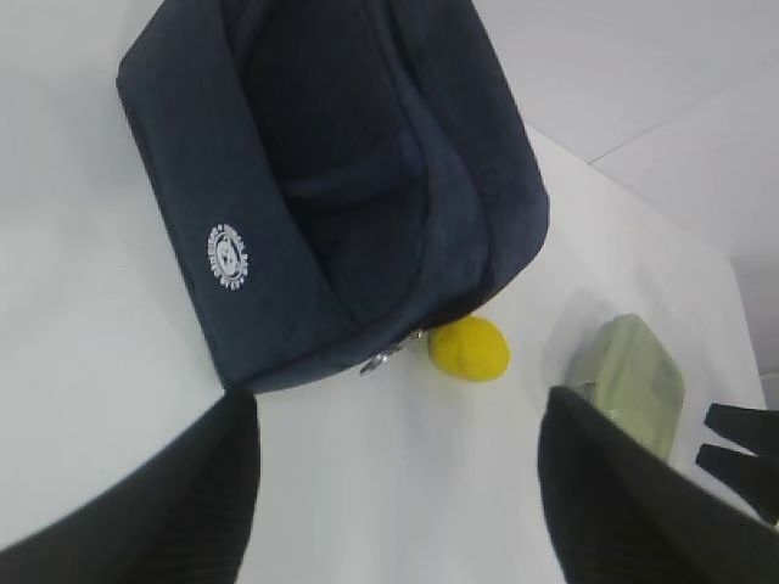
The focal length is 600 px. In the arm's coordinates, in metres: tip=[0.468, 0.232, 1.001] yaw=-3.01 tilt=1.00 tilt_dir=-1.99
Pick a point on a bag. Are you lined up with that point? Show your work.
Bag: at (353, 183)
Spot straight below the gripper: (79, 500)
Gap right in the picture: about 0.041 m
Gap up in the picture: about 0.117 m
Picture right, in the arm's axes = (cos(yaw), sin(yaw)) = (cos(-3.01), sin(-3.01)) = (-0.991, -0.131)
Picture up, in the arm's axes = (-sin(yaw), cos(yaw)) = (0.131, -0.991)
Move = gap right * picture right + gap up * picture up = 0.041 * (-0.991, -0.131) + 0.117 * (0.131, -0.991) = (-0.025, -0.121) m
New position = tip + move = (0.468, 0.232) + (-0.025, -0.121) = (0.443, 0.111) m
Distance to move = sqrt((-0.025)^2 + (-0.121)^2) = 0.124 m
Lined up (within 0.02 m)? 0.124 >= 0.02, so no
